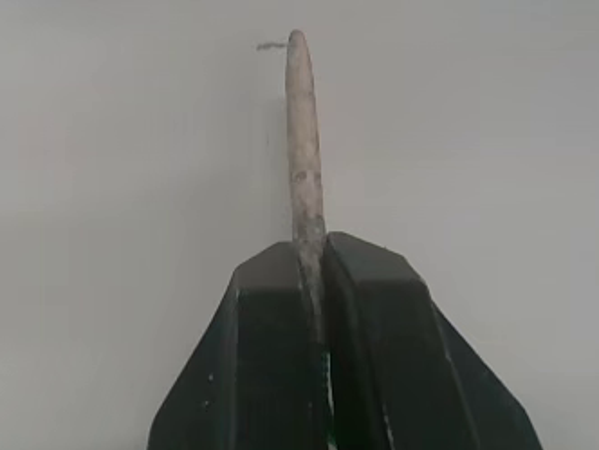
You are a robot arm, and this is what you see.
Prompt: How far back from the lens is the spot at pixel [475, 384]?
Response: 7.1 cm.

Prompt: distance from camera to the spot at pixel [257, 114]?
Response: 12.7 cm.

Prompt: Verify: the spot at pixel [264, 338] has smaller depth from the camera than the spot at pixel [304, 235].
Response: Yes.

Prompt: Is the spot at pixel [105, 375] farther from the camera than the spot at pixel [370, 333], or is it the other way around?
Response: The spot at pixel [105, 375].

